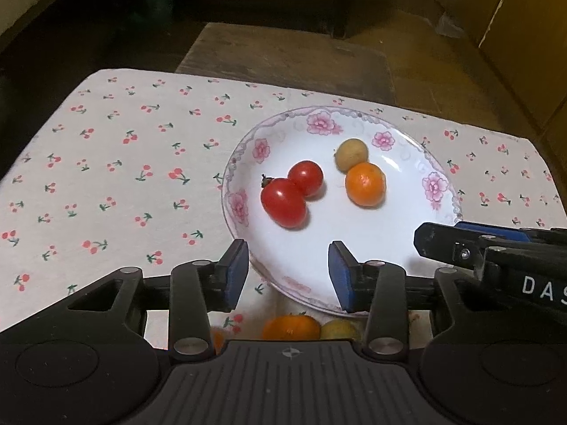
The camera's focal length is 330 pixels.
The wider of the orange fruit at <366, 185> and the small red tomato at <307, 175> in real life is the orange fruit.
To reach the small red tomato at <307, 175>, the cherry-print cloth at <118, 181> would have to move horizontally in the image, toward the right.
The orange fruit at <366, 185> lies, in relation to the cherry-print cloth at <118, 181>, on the right side of it in the image.
